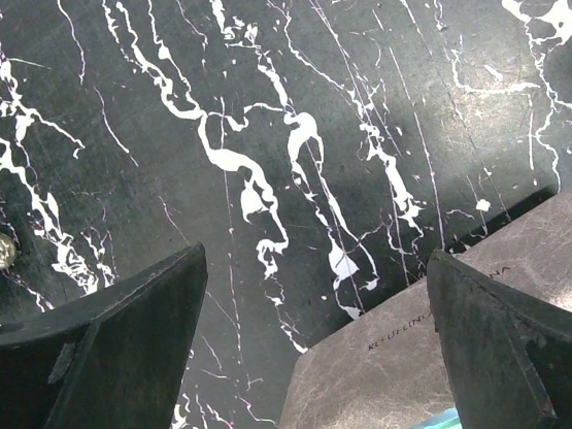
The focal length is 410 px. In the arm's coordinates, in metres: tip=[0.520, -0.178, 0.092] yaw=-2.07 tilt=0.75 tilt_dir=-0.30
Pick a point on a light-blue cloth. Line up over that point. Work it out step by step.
Light-blue cloth: at (445, 423)
Going straight down, the gripper lands at: (338, 220)
Offset right in the picture: about 0.050 m
Offset up in the picture: about -0.059 m
Picture right, in the arm's axes = (cos(yaw), sin(yaw)) = (cos(-2.07), sin(-2.07)) = (-0.479, -0.878)
Picture up, in the arm's axes = (-sin(yaw), cos(yaw)) = (0.878, -0.479)
Move = offset right * picture right + offset up * picture up = 0.050 * (-0.479, -0.878) + (-0.059) * (0.878, -0.479) = (-0.076, -0.016) m
New position = tip + move = (0.520, -0.178) + (-0.076, -0.016) = (0.444, -0.194) m
Distance to move = sqrt((-0.076)^2 + (-0.016)^2) = 0.078 m
Already lined up (within 0.02 m)? 0.078 >= 0.02, so no
